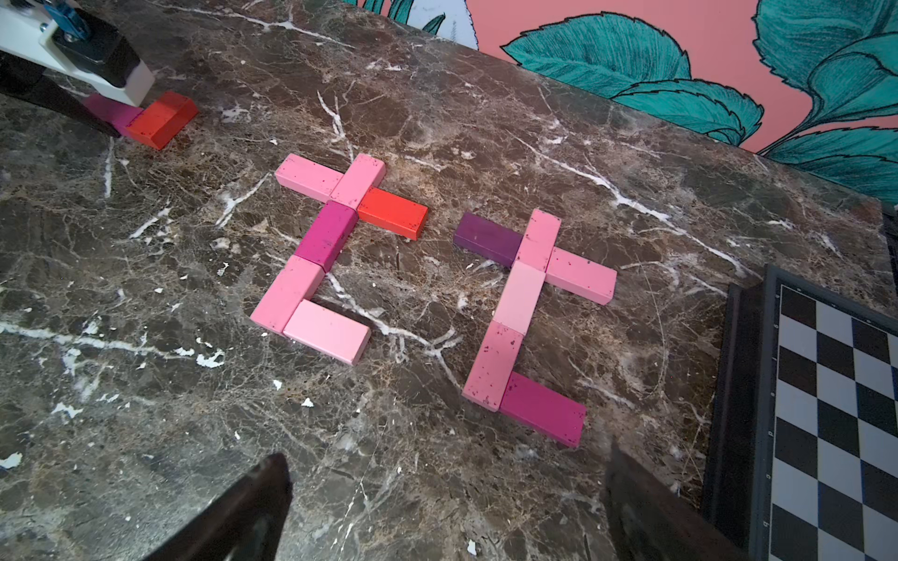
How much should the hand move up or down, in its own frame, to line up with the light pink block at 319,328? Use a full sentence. In gripper coordinates, the vertical correction needed to align with the light pink block at 319,328 is 0.049 m down.
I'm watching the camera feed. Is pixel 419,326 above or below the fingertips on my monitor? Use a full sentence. Pixel 419,326 appears above the fingertips in the frame.
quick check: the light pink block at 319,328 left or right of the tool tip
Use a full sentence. Measured against the claw, the light pink block at 319,328 lies left.
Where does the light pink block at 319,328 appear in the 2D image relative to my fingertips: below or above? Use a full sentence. The light pink block at 319,328 appears above the fingertips in the 2D image.
